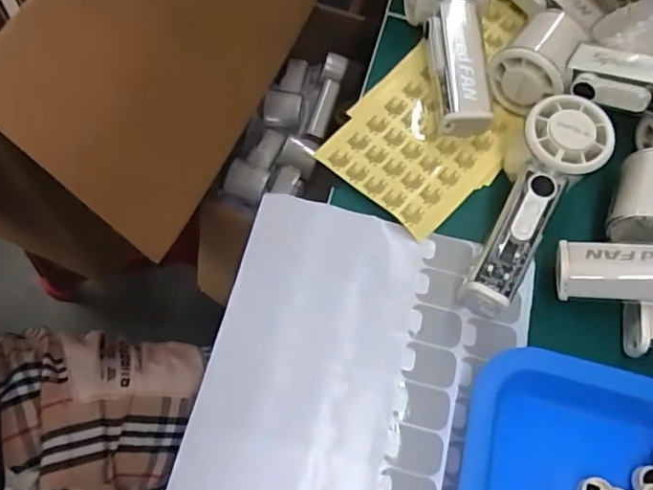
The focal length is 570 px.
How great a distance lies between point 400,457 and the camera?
1.129 ft

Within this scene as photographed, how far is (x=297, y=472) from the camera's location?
34.0 cm

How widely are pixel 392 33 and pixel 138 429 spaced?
0.424 metres

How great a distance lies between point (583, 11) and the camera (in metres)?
0.451

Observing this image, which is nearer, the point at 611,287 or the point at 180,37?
the point at 611,287

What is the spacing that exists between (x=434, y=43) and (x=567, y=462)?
310 mm

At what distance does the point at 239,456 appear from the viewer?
0.341 m

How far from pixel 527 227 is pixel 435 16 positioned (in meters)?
0.187

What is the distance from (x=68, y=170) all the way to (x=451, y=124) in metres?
0.274

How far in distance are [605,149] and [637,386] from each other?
0.485 ft

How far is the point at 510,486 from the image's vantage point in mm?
336

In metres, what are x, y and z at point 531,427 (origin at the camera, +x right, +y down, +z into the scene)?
(0.123, 0.109, 0.345)

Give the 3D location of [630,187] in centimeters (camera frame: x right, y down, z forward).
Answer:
(20.2, -3.8, 37.9)

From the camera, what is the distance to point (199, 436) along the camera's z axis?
34.1cm

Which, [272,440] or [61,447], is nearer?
[272,440]

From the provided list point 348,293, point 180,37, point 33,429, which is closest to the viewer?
point 348,293

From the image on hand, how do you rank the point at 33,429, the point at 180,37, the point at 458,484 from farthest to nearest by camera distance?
the point at 33,429
the point at 180,37
the point at 458,484

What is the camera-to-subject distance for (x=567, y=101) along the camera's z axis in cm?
38.1

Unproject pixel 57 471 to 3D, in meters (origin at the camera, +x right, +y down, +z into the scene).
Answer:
(-0.219, 0.185, 0.469)

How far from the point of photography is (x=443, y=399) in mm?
360

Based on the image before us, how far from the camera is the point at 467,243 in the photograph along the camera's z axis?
1.326 ft

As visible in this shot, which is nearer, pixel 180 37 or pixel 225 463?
pixel 225 463

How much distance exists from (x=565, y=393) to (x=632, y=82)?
21.2 cm
